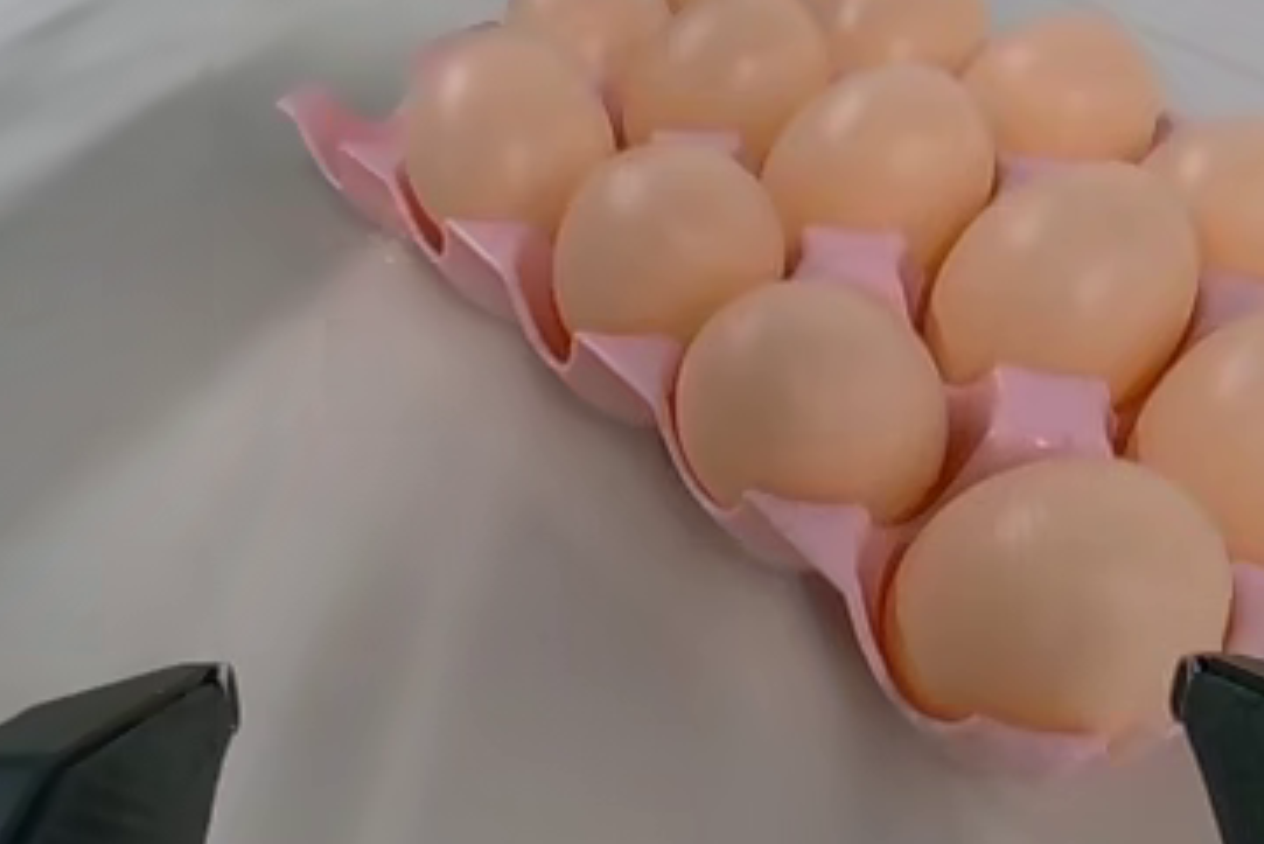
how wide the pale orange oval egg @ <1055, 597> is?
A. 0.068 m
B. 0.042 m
B
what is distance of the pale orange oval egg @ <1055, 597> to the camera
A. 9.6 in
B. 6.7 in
B
